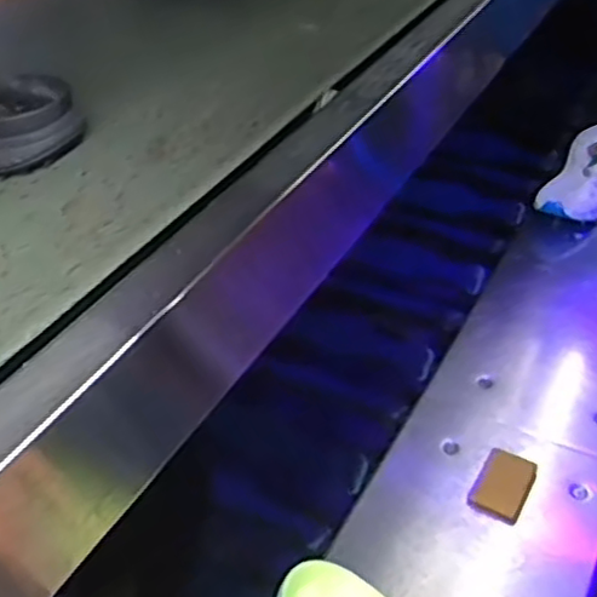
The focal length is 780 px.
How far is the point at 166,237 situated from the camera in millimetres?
500

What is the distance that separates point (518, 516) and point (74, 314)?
0.540m

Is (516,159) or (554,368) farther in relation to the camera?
(516,159)

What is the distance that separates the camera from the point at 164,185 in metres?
0.549

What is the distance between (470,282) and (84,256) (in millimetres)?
786

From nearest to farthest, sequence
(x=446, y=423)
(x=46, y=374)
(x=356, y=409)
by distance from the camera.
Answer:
(x=46, y=374) < (x=446, y=423) < (x=356, y=409)

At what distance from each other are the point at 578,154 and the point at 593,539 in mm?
717

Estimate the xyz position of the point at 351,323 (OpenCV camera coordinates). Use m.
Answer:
(0.080, 0.037, 1.164)

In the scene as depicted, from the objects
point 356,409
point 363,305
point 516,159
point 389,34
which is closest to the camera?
point 389,34

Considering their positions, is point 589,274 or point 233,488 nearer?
point 233,488

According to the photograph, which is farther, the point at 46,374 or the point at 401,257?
the point at 401,257

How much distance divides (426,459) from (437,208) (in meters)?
0.619

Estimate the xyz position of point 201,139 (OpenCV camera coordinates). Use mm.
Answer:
(-74, -121, 595)

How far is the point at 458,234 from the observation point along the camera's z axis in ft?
4.178

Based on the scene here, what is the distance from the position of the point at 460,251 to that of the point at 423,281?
8.3 cm

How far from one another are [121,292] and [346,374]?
649mm

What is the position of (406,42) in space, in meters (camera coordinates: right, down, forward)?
(0.099, -0.236, 0.705)

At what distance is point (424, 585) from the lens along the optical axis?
753 millimetres

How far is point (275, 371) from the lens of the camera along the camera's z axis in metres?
1.077

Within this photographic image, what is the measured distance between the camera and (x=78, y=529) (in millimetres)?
735

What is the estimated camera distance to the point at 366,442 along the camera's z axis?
971 millimetres

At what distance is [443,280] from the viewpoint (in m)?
1.209

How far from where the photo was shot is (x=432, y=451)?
87.6 cm
